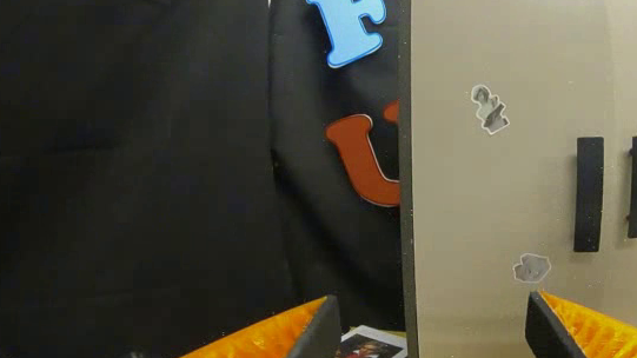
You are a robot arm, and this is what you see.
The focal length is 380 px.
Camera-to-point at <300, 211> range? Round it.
45 inches
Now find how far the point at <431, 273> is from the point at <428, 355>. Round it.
6 inches
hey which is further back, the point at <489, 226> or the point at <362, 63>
the point at <362, 63>
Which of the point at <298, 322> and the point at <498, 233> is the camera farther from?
the point at <498, 233>
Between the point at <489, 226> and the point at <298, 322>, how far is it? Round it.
14 inches
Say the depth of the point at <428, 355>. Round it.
20 inches
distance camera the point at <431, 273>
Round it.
18 inches
